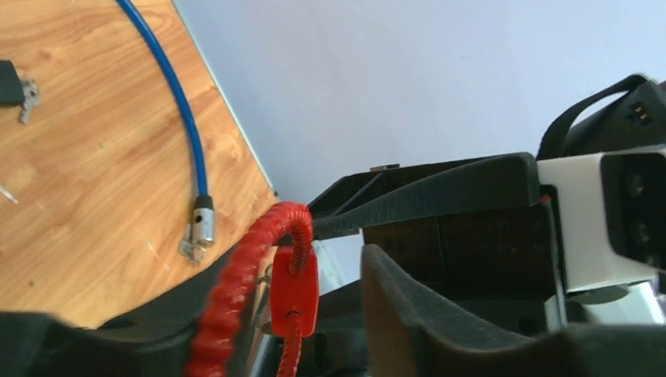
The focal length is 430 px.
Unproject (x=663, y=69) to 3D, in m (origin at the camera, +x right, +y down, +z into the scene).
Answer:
(0.470, -0.170, 0.626)

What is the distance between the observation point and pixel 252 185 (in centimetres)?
65.2

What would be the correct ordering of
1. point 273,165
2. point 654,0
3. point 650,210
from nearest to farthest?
point 650,210 < point 654,0 < point 273,165

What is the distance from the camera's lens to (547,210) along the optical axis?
180 millimetres

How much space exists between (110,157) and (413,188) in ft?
1.061

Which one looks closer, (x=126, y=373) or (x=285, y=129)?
(x=126, y=373)

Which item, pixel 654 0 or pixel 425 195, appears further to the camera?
pixel 654 0

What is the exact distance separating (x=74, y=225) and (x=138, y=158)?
113 mm

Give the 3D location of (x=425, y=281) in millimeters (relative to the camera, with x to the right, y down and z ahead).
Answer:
(47, 47, 217)

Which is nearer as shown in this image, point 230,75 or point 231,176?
point 231,176

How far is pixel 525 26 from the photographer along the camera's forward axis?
0.626 metres

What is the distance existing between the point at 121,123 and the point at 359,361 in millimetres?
372

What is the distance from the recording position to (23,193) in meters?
0.301

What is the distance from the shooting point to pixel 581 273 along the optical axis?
0.184 m

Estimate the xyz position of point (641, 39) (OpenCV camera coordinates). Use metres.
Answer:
(0.431, -0.208, 0.613)

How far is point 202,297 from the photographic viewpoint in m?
0.087

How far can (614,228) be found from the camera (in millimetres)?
176

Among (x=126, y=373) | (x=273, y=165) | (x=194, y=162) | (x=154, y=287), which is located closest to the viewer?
(x=126, y=373)

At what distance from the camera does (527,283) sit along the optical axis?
187 mm

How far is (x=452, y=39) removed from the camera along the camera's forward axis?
64.7cm

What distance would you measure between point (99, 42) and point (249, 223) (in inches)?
11.65

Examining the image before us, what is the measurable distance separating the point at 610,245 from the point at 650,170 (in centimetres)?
4.0

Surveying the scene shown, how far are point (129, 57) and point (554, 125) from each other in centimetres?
42.4
